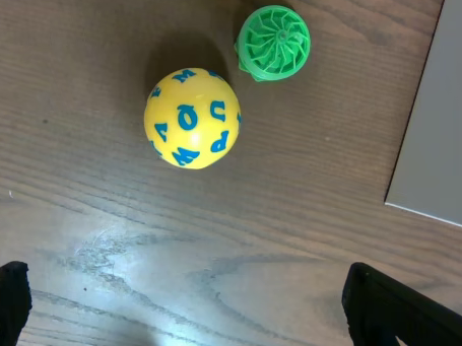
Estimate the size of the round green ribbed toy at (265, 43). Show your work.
Actual span ~ 5.2 cm
Endpoints: (236, 50), (309, 34)
Apparent span = sqrt((309 - 236)**2 + (50 - 34)**2) = 75 px
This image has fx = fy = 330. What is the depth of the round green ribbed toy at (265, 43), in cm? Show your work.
Distance = focal length * actual span / apparent span = 330 * 5.2 / 75 = 22.9 cm
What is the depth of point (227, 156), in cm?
26.1
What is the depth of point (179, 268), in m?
0.266
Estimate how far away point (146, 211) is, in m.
0.261
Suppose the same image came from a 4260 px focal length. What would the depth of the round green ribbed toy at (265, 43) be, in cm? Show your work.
Distance = focal length * actual span / apparent span = 4260 * 5.2 / 75 = 295.4 cm
